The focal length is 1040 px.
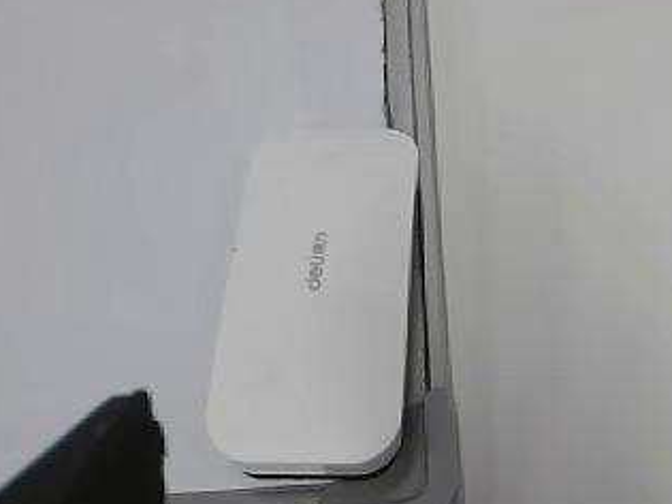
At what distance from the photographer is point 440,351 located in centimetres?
37.0

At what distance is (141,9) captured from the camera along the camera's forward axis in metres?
0.493

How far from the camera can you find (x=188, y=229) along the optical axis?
0.416 metres

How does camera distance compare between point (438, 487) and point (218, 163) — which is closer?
point (438, 487)

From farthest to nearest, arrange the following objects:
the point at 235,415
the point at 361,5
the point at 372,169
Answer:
the point at 361,5 > the point at 372,169 > the point at 235,415

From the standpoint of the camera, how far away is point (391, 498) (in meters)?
0.333

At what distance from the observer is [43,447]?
14.52 inches

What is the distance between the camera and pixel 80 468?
101mm

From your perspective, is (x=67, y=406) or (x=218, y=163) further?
(x=218, y=163)

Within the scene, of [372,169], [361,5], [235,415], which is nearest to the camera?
[235,415]

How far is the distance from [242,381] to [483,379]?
0.088 metres

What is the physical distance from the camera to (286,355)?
0.339 metres

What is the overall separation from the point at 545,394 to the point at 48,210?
0.209 metres

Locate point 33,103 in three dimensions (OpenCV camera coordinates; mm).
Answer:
(-129, -64, 465)

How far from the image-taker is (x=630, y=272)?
0.388 meters

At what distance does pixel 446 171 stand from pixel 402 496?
145mm

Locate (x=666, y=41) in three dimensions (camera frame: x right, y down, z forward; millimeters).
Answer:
(147, -93, 453)

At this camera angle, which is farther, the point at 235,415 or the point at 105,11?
the point at 105,11

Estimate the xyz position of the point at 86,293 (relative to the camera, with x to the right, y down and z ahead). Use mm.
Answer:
(-93, 15, 404)

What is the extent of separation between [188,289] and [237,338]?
0.204ft

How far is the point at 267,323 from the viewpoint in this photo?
1.134 feet

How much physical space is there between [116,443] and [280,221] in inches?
10.43

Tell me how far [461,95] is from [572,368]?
139 mm
